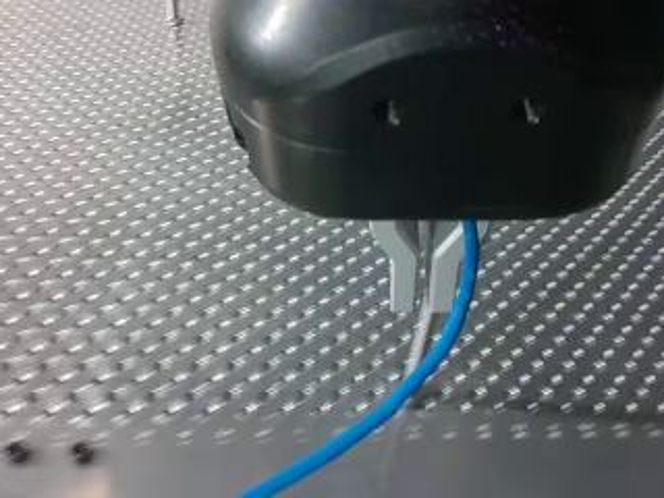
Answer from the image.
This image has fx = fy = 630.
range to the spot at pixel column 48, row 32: 26 inches
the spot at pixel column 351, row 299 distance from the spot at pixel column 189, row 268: 4 inches
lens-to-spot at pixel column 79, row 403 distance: 13 inches
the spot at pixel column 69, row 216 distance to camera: 18 inches
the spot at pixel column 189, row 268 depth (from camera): 17 inches
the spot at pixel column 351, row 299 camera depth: 16 inches
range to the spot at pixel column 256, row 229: 18 inches
